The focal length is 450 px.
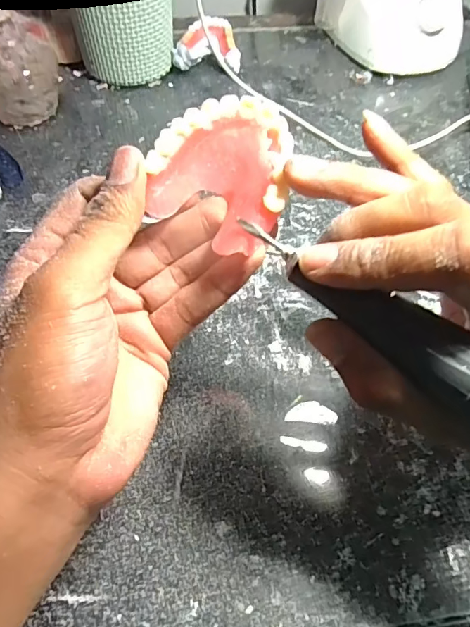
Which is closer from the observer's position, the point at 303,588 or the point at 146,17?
the point at 303,588

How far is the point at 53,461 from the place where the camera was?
14.6 cm

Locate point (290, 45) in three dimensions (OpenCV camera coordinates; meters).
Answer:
(0.060, -0.290, 0.492)

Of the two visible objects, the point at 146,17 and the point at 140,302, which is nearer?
the point at 140,302

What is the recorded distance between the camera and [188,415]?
0.255m

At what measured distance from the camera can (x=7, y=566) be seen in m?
0.144

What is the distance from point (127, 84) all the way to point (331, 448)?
0.376 meters

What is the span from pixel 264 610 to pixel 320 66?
0.478m

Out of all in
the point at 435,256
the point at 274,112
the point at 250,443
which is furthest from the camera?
the point at 250,443

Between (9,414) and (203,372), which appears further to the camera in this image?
(203,372)

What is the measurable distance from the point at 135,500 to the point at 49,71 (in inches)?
13.44

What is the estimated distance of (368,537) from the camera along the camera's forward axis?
223 mm

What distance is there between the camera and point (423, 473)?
24.1cm

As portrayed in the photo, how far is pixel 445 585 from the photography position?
0.699 ft

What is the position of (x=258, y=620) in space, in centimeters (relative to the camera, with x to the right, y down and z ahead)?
(1.1, 13.7, 20.3)

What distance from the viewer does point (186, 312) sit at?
18.9 centimetres

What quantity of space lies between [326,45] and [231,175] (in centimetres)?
40.2

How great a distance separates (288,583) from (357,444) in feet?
0.253

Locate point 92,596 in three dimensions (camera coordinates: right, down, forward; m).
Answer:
(-0.064, 0.127, 0.205)

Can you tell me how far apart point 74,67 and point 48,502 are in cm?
43.8

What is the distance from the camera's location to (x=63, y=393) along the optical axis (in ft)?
0.468

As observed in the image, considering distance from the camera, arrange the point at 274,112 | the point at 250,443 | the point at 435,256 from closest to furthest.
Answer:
1. the point at 435,256
2. the point at 274,112
3. the point at 250,443

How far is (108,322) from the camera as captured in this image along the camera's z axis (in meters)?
0.157
